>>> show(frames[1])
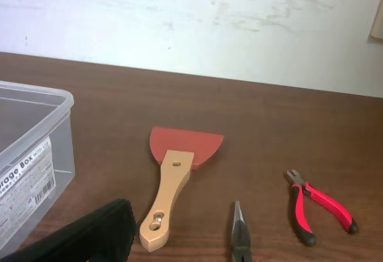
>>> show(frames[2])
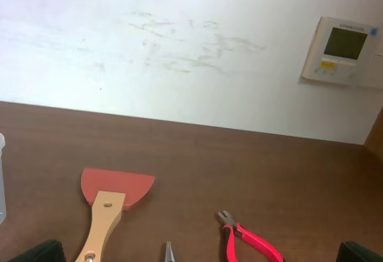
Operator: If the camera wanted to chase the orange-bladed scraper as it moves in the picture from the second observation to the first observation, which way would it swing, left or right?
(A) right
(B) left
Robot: (A)
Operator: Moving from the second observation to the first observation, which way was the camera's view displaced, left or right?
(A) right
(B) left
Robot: (B)
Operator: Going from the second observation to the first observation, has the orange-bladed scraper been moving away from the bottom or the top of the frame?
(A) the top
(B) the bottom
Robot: (B)
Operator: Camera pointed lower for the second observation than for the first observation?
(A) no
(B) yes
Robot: (A)
